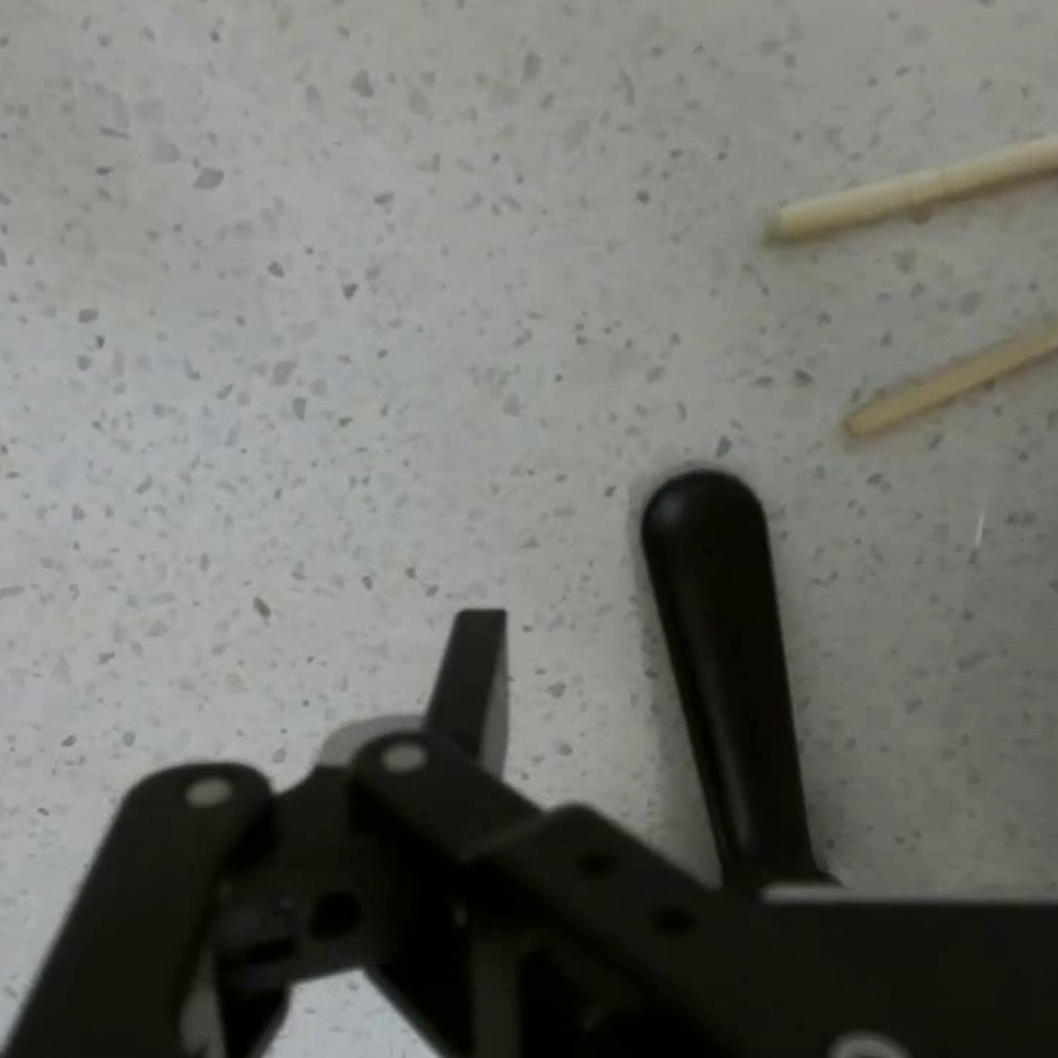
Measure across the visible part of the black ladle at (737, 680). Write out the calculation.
Actual size ≈ 2.2 cm
Edges: (678, 692), (786, 671)
Apparent size = √((786 − 678)² + (692 − 671)²) = 110 px
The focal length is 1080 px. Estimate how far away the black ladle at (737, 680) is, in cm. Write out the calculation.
Distance from the camera = focal length × actual size / apparent size = 1080 × 2.2 / 110 = 21.6 cm
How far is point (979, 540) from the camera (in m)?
0.22
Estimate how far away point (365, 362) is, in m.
0.20
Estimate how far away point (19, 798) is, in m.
0.24
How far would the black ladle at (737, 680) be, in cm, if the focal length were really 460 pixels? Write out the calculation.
Distance from the camera = focal length × actual size / apparent size = 460 × 2.2 / 110 = 9.2 cm
